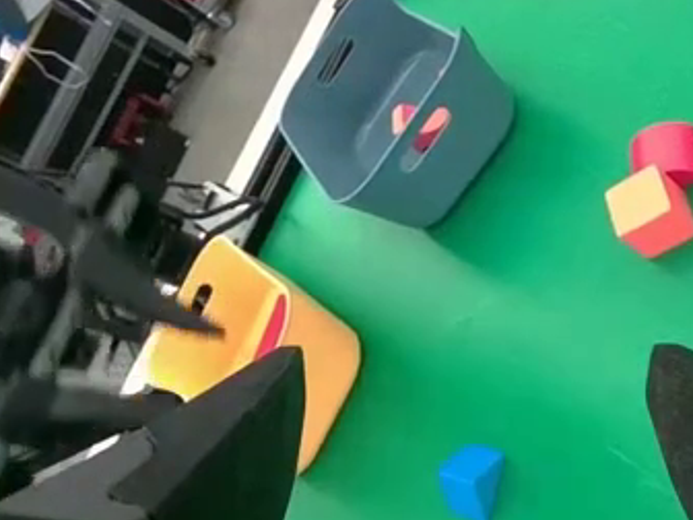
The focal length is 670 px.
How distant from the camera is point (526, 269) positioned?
39.6 cm

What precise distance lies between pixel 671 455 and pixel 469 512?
0.923 feet

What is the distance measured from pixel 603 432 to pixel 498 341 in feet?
0.304

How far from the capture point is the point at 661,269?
1.062 ft

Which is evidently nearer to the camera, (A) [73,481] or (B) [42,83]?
(A) [73,481]

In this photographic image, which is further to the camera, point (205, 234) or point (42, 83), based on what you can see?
point (42, 83)

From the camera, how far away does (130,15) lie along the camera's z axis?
3.705 m

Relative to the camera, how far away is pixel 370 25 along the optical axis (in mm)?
554

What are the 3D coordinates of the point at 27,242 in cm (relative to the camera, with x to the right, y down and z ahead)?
(-14.9, -0.8, 32.7)

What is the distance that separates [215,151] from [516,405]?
307.6cm

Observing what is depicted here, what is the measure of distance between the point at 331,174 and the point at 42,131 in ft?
11.761

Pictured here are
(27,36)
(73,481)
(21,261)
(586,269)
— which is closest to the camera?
(73,481)

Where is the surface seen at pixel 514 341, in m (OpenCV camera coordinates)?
(0.099, 0.048, 0.383)

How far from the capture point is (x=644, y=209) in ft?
1.007

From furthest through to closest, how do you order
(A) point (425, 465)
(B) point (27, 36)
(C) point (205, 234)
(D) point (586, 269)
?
(B) point (27, 36), (C) point (205, 234), (A) point (425, 465), (D) point (586, 269)

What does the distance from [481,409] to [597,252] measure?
0.368ft

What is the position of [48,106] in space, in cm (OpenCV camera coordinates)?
(-156.6, -81.6, 366.7)

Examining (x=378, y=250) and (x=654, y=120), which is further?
(x=378, y=250)

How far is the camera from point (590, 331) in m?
0.343

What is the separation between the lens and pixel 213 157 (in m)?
3.279

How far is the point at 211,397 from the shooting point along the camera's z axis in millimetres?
85

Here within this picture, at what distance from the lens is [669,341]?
0.306 meters

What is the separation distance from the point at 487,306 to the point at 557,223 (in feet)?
0.220
